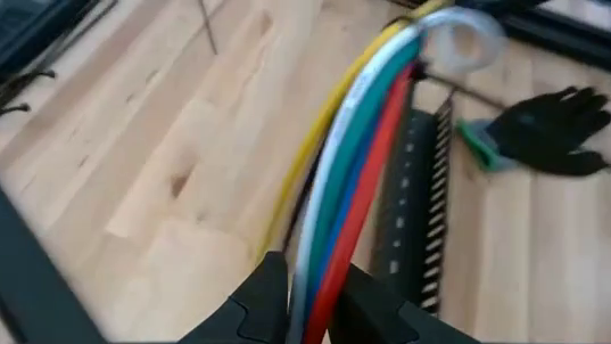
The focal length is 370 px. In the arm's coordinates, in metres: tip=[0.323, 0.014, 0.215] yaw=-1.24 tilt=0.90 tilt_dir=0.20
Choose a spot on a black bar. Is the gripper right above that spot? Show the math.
Black bar: at (47, 319)
Going straight down, the gripper lands at: (310, 272)
Gap right in the picture ≈ -0.159 m
Gap up in the picture ≈ 0.033 m, ignoring height (the point only appears below the landing spot because of the viewpoint)
Picture right, in the arm's axes = (cos(yaw), sin(yaw)) = (cos(-1.24), sin(-1.24)) = (0.325, -0.946)
Picture up, in the arm's axes = (-sin(yaw), cos(yaw)) = (0.946, 0.325)
Move = gap right · picture right + gap up · picture up = -0.159 · (0.325, -0.946) + 0.033 · (0.946, 0.325) = (-0.020, 0.161) m
Target = tip + move = (0.323, 0.014) + (-0.020, 0.161) = (0.303, 0.175) m
Length of the move = √((-0.020)² + 0.161²) = 0.162 m
Lined up (within 0.02 m)? 0.162 ≥ 0.02, so no
